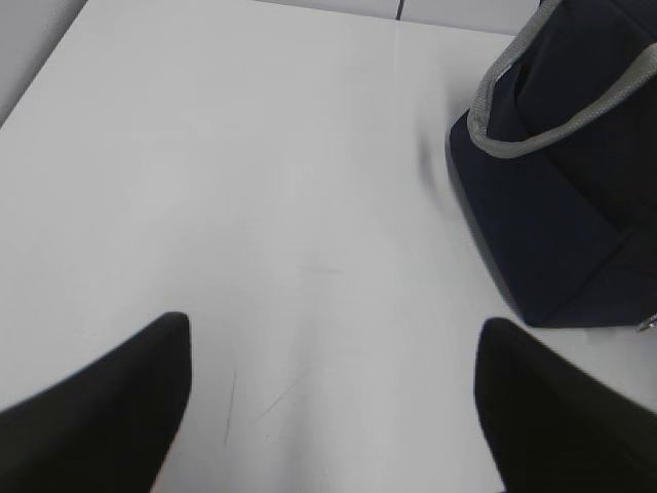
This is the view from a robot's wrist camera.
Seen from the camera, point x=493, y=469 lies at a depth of 33.5 centimetres.
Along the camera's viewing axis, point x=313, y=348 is 37.7 centimetres out.
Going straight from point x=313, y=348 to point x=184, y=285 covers 11.5 centimetres.
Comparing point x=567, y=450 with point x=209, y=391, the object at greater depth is point x=209, y=391.
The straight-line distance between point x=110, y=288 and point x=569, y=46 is 38.4 centimetres.
